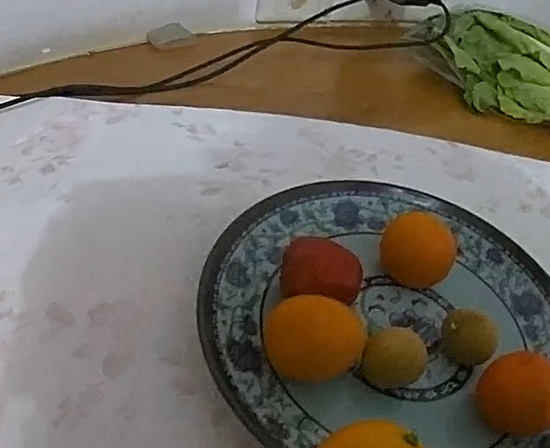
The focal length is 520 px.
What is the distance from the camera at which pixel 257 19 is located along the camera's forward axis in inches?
19.27

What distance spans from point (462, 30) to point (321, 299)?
1.258ft

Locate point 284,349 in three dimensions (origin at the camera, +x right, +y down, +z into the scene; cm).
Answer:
(0.3, 4.3, 17.4)

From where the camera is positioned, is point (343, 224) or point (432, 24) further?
point (432, 24)

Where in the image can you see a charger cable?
(217, 67)

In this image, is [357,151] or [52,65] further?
[52,65]

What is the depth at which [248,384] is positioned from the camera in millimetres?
176

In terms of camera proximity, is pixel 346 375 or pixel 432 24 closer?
pixel 346 375

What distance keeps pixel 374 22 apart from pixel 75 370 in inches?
20.22

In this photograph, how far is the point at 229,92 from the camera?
0.383 metres

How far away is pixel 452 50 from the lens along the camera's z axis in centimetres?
44.3

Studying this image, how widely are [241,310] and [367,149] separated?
179mm

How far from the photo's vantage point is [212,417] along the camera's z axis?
0.578 ft

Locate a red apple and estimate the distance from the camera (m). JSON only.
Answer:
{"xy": [322, 269], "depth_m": 0.200}

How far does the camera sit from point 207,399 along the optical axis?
0.181m

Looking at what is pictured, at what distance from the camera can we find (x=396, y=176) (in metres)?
0.319

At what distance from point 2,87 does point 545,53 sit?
1.579ft

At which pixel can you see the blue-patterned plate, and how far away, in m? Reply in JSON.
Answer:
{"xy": [225, 260], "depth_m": 0.215}

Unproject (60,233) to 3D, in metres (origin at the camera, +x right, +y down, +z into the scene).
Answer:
(-0.106, 0.000, 0.238)

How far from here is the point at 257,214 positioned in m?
0.237

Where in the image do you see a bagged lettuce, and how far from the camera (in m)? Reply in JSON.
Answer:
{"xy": [519, 71], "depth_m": 0.432}
